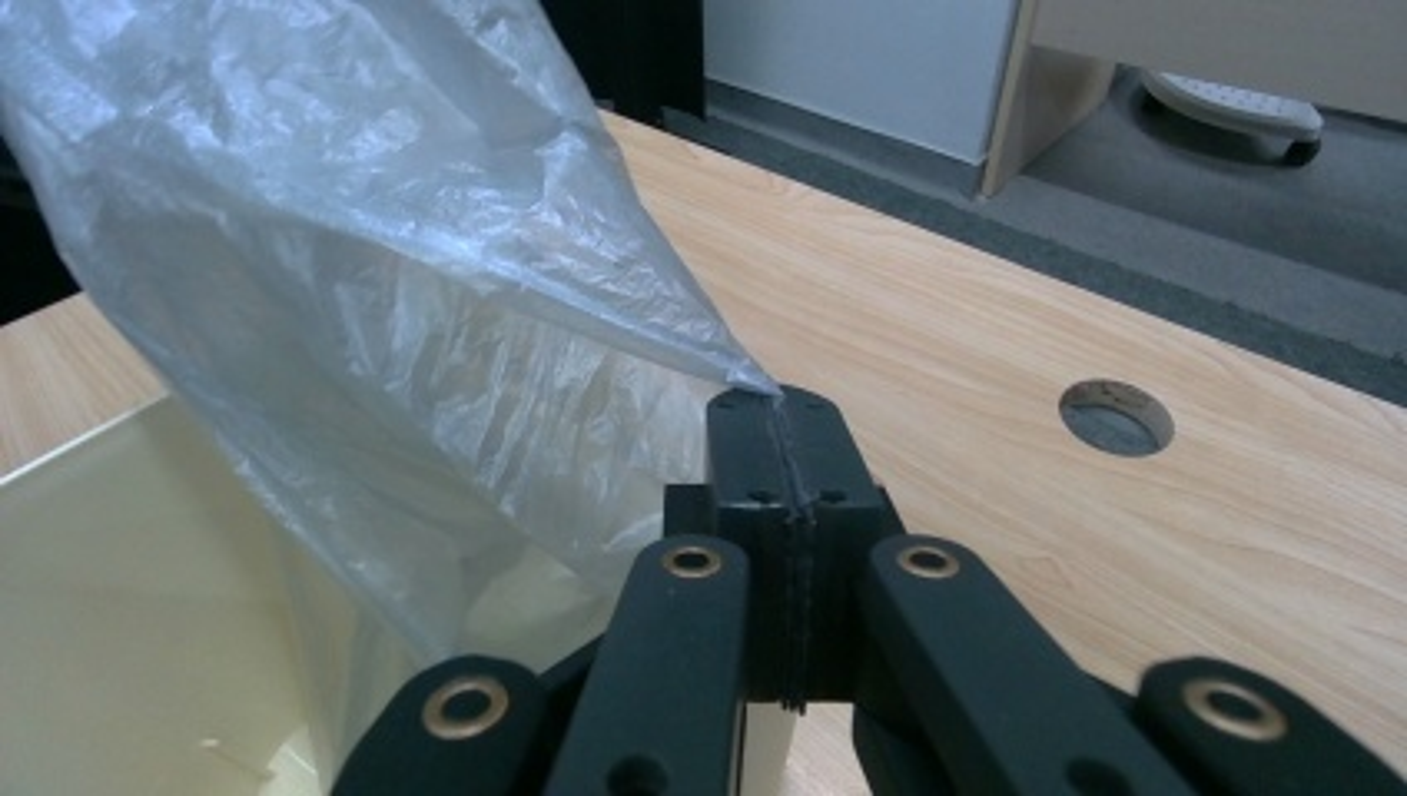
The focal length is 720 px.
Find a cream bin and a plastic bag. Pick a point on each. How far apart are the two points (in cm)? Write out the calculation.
Cream bin: pixel (147, 565), depth ≈ 19.2 cm
Plastic bag: pixel (379, 280), depth ≈ 13.1 cm
Offset in the image plane ≈ 11.2 cm
Depth offset = 19.2 − 13.1 = 6.1 cm
Distance = √(offset in the image plane² + depth offset²) = √(11.2² + 6.1²) = 12.8 cm
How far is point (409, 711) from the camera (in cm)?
5.4
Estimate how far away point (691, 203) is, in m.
0.497
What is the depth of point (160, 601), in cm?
19.8
